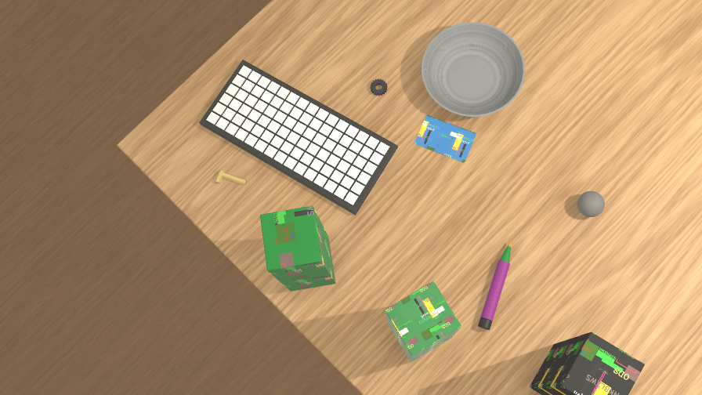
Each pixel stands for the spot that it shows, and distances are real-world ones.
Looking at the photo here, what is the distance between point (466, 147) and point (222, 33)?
1335mm

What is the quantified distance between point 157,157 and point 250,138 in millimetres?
159

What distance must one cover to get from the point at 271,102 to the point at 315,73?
0.09 m

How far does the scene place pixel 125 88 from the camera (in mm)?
2256

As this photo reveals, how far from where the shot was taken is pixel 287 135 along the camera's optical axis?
3.860ft

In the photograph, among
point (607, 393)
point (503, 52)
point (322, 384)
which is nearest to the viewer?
point (607, 393)

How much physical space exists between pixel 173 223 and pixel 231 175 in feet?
3.35

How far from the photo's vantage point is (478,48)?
119.8 cm

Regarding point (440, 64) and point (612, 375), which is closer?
point (612, 375)

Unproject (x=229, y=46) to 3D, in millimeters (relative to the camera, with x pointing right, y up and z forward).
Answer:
(-206, 256, 1241)

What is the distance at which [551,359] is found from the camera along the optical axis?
101.7 centimetres

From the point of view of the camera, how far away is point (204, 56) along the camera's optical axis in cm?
226.6

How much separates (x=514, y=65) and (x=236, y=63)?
0.46 metres

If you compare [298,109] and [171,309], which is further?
[171,309]

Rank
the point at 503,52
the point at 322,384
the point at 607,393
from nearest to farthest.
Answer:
the point at 607,393 < the point at 503,52 < the point at 322,384

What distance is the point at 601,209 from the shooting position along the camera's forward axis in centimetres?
109.1

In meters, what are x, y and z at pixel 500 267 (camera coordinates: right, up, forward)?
(0.224, -0.105, 1.094)

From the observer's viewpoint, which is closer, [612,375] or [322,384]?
[612,375]

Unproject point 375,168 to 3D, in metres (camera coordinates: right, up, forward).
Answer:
(0.039, 0.045, 1.149)

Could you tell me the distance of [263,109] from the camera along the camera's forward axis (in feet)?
3.90

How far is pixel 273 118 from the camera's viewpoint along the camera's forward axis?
1.18 m

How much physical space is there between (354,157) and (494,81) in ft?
0.86

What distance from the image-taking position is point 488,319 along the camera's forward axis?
3.529 ft
